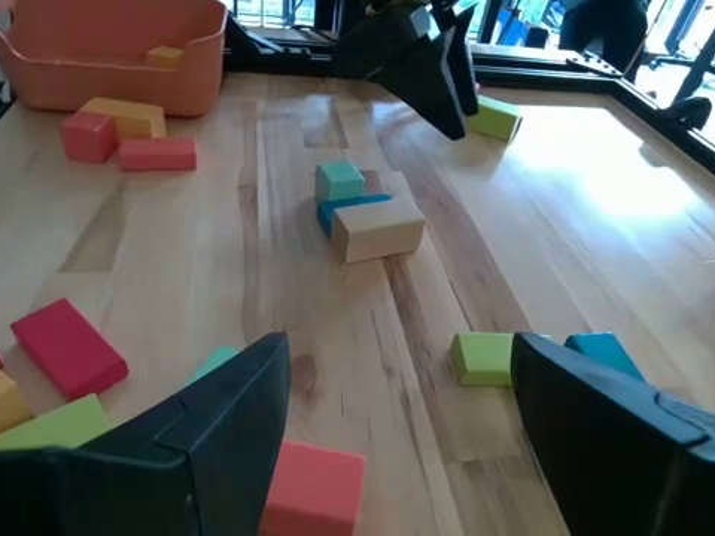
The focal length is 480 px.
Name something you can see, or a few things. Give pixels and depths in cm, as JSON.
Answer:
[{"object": "tan block", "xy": [377, 230], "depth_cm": 33.4}]

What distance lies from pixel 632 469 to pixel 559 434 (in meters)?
0.019

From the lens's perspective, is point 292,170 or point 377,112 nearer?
point 292,170

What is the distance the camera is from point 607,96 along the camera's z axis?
2.242 feet

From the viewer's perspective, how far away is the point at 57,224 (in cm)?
33.9

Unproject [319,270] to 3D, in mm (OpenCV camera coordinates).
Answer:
(-26, 2, 337)

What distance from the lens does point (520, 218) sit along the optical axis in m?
0.418

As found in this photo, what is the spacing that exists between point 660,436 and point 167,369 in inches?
9.77

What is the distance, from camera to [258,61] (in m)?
0.574

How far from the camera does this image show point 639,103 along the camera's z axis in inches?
25.22

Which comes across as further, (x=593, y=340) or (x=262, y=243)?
(x=262, y=243)

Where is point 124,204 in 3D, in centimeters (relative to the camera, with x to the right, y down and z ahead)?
(-17.5, -4.7, 36.5)

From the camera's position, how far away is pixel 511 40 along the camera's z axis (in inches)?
97.81

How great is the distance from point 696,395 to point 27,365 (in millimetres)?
383

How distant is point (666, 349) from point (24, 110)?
56.9 centimetres

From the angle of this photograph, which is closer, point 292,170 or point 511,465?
point 511,465

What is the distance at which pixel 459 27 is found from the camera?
35.3 cm

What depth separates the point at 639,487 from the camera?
6.4 cm
